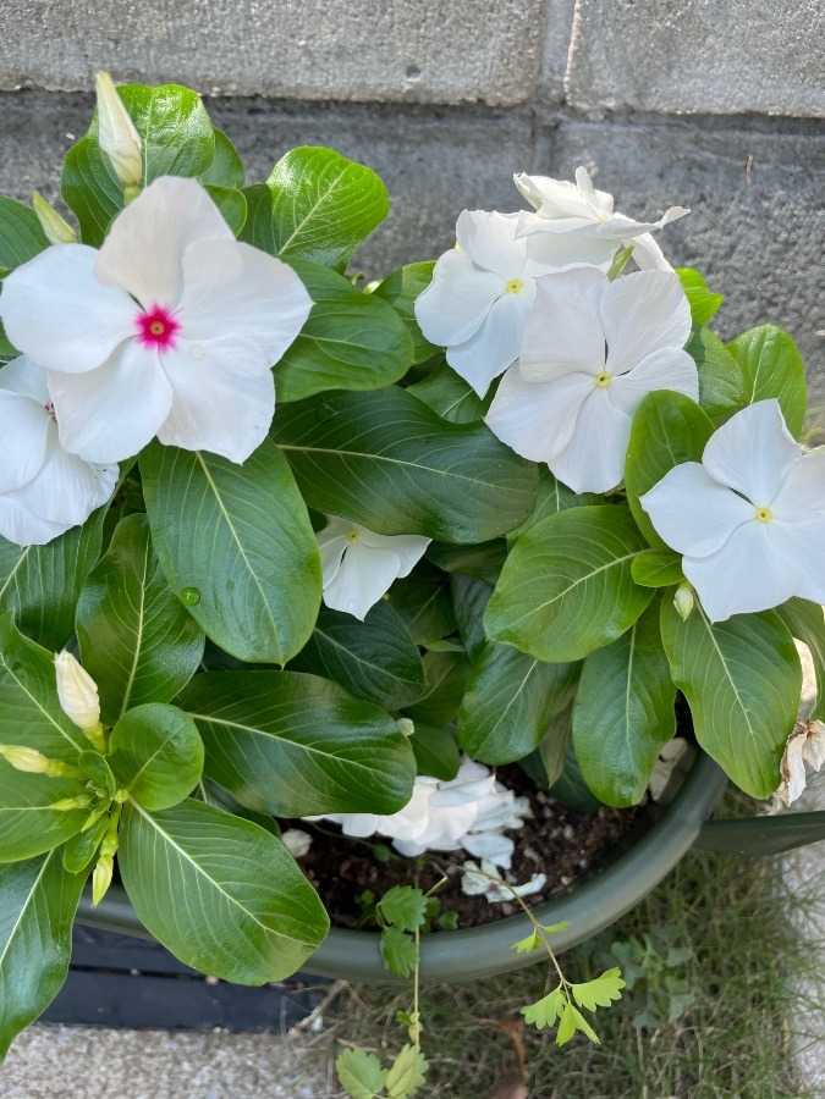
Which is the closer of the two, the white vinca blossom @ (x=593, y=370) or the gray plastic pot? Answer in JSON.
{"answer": "white vinca blossom"}
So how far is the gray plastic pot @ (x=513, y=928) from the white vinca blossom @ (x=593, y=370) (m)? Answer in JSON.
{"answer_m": 0.168}
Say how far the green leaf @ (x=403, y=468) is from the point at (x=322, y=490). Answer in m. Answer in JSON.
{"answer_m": 0.019}
